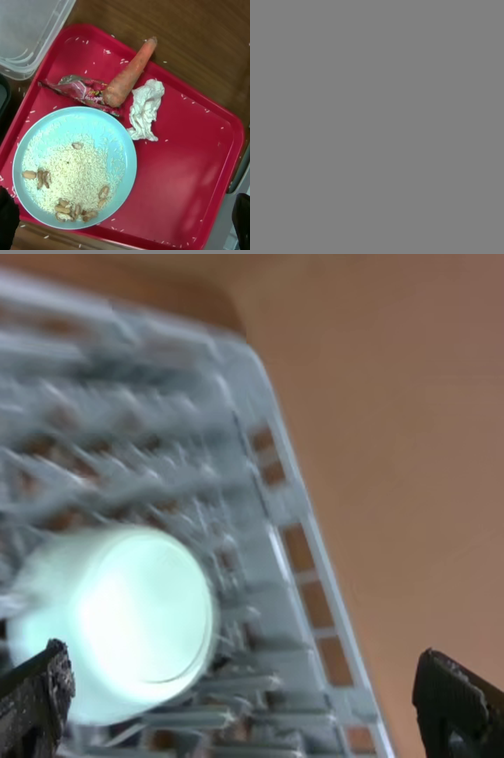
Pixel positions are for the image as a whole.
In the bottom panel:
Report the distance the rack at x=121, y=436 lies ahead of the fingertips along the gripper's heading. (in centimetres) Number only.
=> 29
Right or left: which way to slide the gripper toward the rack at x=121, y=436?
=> left
